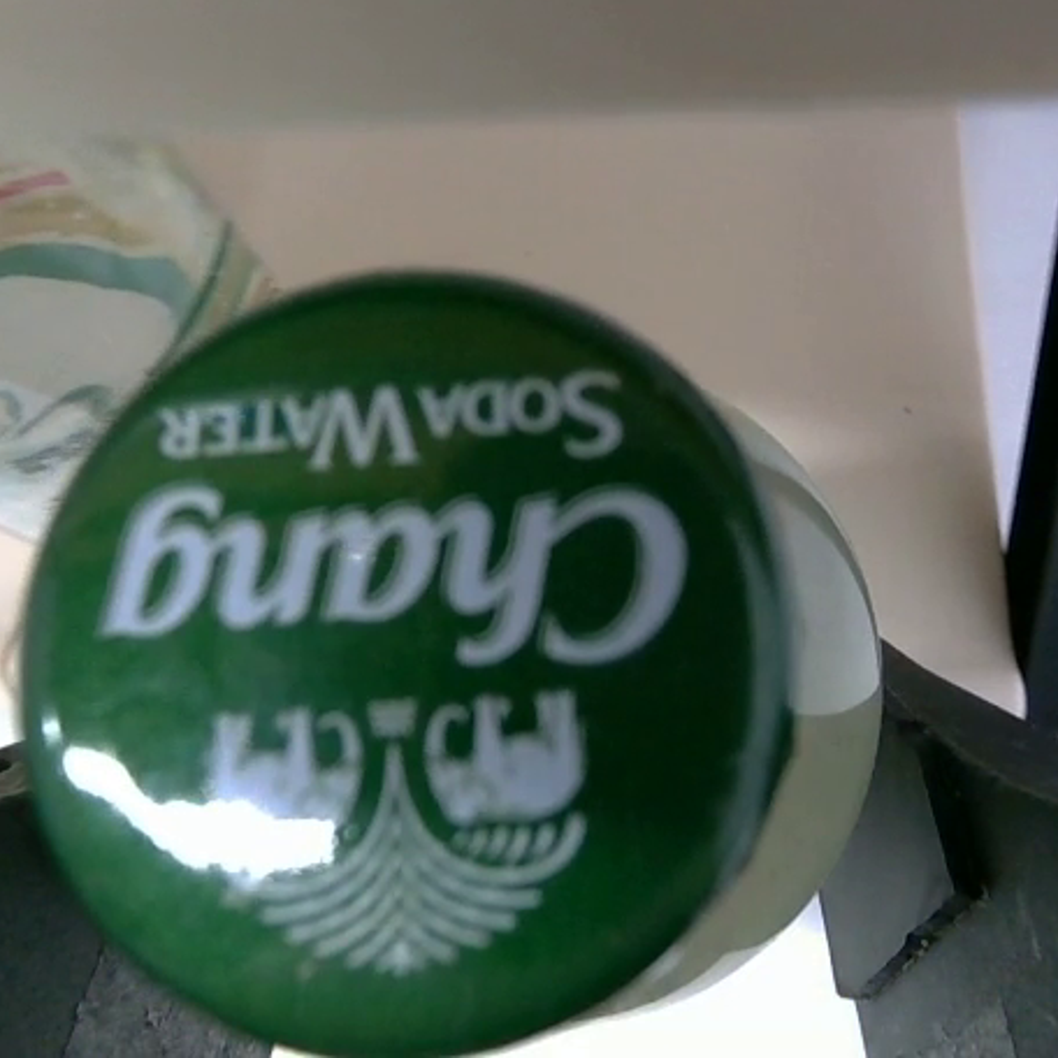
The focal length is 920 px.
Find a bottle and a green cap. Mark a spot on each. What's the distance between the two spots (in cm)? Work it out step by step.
Bottle: at (24, 279), depth ≈ 13.7 cm
Green cap: at (407, 646), depth ≈ 6.0 cm
Offset across the image ≈ 8.7 cm
Depth offset = 13.7 − 6.0 = 7.7 cm
Distance = √(offset across the image² + depth offset²) = √(8.7² + 7.7²) = 11.6 cm
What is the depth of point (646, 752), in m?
0.061
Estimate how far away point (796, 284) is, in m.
0.225
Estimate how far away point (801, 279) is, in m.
0.226
